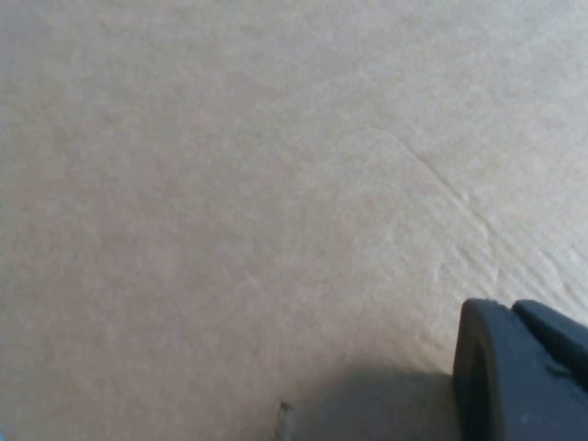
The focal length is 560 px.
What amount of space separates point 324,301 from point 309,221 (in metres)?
0.02

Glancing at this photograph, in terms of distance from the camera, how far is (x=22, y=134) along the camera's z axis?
10.9 cm

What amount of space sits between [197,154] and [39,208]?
0.100 feet

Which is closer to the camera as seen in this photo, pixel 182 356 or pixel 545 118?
pixel 182 356

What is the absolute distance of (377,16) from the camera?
142mm

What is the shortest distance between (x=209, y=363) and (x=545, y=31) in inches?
4.83

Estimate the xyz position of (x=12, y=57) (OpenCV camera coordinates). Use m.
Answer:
(-0.060, -0.036, 0.119)

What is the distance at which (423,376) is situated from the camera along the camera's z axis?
0.314ft

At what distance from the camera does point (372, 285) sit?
103mm

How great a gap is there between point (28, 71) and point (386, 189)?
7.8cm

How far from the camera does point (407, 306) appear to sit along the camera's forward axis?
10.2cm

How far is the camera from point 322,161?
116 mm

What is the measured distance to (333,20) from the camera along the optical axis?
13.9cm

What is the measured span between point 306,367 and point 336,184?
0.126ft

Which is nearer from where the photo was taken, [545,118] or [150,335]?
[150,335]

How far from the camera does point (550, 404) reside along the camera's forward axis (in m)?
0.07

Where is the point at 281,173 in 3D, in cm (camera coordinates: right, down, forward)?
(-0.3, -1.1, 11.3)

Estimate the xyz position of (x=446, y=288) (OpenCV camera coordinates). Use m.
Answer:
(0.028, 0.012, 0.104)

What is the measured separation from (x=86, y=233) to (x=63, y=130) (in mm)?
24

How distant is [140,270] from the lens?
3.85 inches

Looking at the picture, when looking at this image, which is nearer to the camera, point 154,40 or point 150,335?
point 150,335
